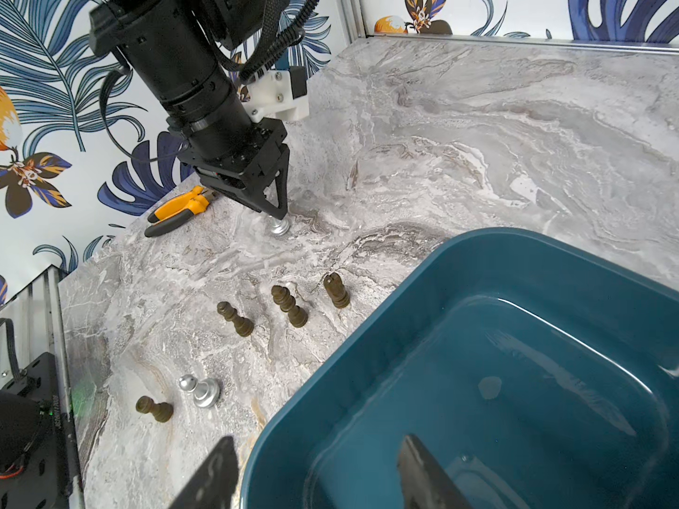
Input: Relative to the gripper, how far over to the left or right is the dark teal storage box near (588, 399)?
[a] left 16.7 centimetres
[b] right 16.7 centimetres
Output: [b] right 16.7 centimetres
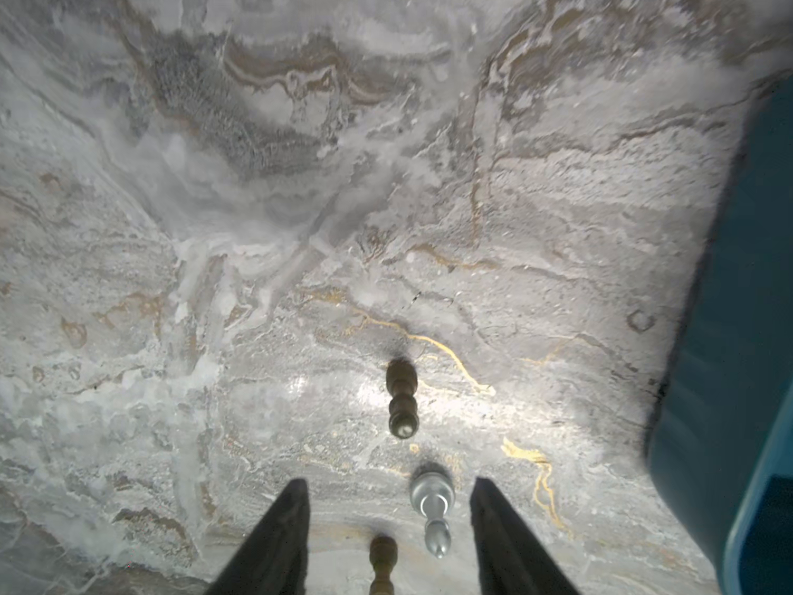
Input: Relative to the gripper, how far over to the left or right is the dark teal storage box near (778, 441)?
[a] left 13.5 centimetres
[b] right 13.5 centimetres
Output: [b] right 13.5 centimetres
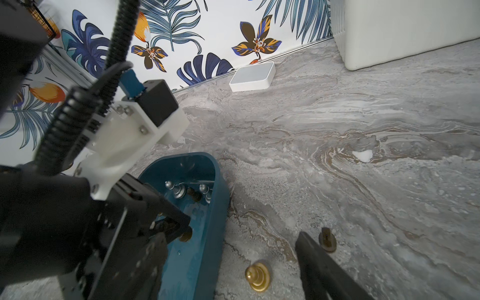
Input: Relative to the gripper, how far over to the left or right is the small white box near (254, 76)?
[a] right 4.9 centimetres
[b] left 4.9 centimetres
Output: [a] right 4.9 centimetres
